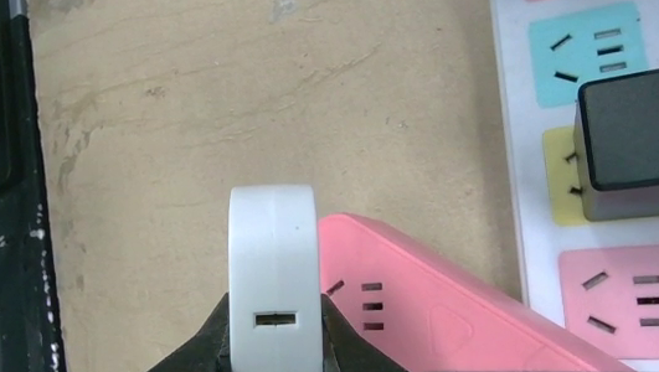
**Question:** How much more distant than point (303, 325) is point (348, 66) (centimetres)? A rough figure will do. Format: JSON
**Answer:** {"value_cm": 17}

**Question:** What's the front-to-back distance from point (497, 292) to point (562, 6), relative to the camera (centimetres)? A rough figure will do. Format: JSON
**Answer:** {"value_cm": 3}

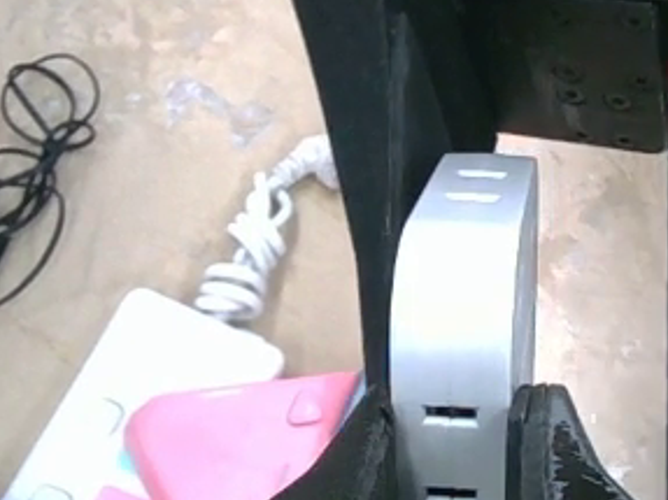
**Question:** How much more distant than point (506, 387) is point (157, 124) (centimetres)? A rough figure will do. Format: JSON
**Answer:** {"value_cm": 42}

